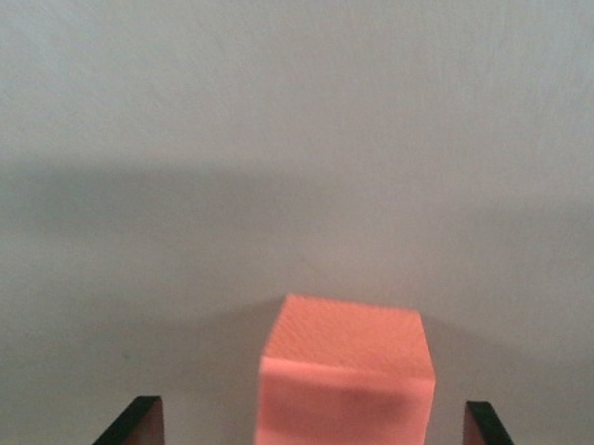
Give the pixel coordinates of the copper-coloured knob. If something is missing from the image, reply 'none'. none
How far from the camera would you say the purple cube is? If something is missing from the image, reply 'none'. none
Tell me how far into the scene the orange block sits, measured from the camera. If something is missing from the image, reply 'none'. 169mm.
